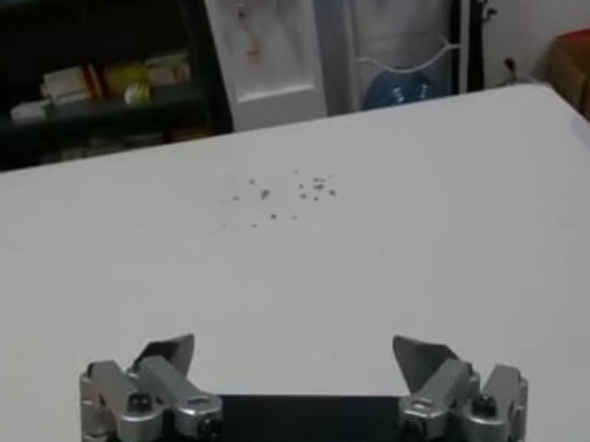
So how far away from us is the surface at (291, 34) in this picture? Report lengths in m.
1.52 m.
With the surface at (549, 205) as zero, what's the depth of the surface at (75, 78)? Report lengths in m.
1.36 m.
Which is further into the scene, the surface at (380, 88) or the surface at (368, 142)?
The surface at (380, 88).
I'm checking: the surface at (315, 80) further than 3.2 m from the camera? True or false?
False.
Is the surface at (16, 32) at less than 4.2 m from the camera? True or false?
True.
